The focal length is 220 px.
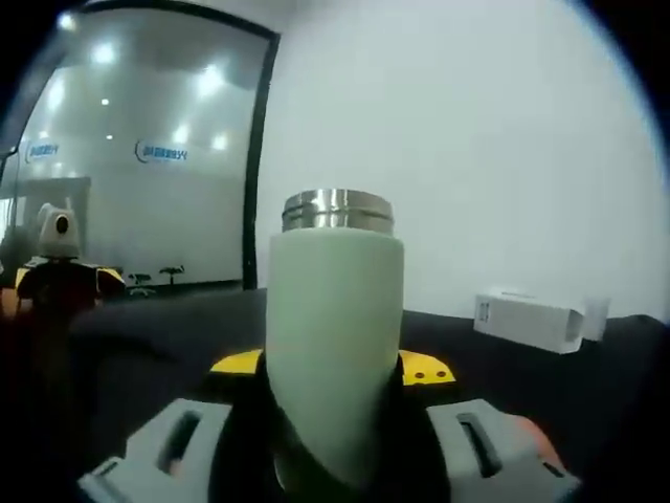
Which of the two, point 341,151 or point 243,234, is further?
point 243,234

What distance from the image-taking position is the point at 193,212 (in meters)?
0.750

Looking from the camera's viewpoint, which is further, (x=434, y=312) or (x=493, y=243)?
(x=434, y=312)

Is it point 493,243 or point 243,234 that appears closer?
point 493,243

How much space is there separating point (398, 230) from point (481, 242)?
19.5 centimetres

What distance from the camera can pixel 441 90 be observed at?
1.296 ft

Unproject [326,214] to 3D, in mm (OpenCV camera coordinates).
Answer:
(-3, -13, 81)

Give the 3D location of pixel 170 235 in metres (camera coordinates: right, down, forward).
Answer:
(-0.628, -0.060, 0.684)

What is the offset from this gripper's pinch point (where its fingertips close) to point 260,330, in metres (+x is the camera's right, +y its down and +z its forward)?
(-0.139, 0.084, 0.226)

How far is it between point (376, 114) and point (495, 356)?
61.3 cm

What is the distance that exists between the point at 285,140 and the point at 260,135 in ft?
0.742

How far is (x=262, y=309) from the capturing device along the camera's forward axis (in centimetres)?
48.6

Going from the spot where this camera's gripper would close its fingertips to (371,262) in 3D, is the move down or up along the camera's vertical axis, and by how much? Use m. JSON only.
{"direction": "up", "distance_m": 0.051}

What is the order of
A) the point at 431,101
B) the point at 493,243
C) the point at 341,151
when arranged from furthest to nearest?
the point at 341,151 → the point at 431,101 → the point at 493,243

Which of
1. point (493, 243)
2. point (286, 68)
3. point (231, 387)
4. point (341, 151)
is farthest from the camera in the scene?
point (286, 68)

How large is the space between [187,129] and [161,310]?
0.741 meters

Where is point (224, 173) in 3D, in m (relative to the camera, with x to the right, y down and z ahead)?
(-0.472, -0.335, 0.838)

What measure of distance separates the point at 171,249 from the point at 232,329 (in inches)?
22.85

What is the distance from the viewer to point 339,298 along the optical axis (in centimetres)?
7.2

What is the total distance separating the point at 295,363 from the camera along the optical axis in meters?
0.071

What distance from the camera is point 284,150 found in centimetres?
79.8

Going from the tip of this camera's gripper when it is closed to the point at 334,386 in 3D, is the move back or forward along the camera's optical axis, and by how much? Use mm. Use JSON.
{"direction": "back", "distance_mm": 59}

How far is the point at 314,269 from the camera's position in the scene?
0.073 m

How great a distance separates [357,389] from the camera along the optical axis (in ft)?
0.231

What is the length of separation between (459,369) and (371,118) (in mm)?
609

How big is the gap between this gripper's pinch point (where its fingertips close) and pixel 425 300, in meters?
0.387

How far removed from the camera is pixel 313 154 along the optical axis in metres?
0.687
